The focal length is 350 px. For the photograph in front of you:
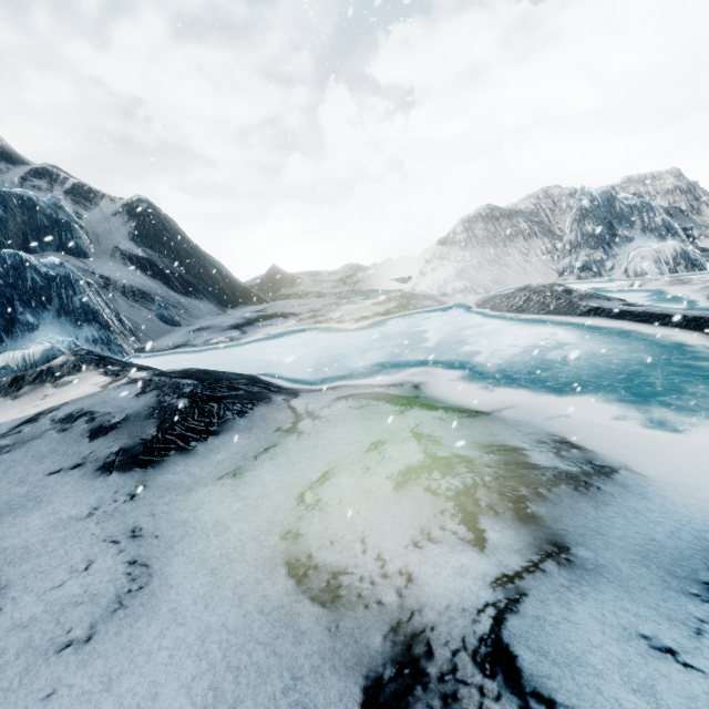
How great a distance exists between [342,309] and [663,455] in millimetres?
15909

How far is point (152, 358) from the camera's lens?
16266 millimetres

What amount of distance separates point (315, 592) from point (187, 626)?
1.01 m

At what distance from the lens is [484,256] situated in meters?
22.2

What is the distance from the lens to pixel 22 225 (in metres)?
21.9

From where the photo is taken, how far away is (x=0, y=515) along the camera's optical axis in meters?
4.43

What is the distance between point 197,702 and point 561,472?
3705 millimetres

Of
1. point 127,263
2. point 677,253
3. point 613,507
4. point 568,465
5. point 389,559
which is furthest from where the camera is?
point 127,263

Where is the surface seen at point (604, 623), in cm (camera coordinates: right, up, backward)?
(154, -165, -218)

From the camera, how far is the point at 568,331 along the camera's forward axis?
34.3 feet

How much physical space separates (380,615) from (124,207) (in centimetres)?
3631

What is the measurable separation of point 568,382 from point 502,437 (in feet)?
10.8

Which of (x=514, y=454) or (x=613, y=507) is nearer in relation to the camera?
(x=613, y=507)

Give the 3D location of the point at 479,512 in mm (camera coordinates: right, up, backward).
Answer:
(1125, -1426, -3201)

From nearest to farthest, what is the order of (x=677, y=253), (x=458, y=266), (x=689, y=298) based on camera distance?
(x=689, y=298) < (x=677, y=253) < (x=458, y=266)

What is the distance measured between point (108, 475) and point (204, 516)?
2.07 metres

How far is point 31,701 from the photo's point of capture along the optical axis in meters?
2.36

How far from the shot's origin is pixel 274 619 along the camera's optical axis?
2641mm

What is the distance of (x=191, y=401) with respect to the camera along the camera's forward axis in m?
6.69

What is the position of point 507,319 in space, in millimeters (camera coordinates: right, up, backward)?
(5562, 1265, -12852)

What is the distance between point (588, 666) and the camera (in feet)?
6.35

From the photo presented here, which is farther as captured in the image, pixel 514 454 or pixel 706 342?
pixel 706 342

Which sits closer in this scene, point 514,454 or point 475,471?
point 475,471
